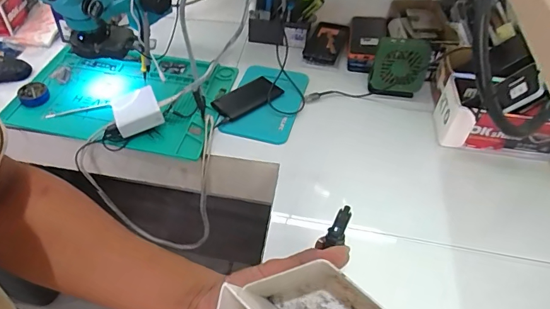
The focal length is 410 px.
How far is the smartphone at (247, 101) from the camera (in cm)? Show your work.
Edges: (217, 113), (275, 84)
Physical span across the view ≈ 13.3 cm
Span in pixels = √((275 − 217)² + (113 − 84)²) = 65 px
Depth = focal length × physical span ÷ span in pixels = 410 × 13.3 ÷ 65 = 83.9 cm
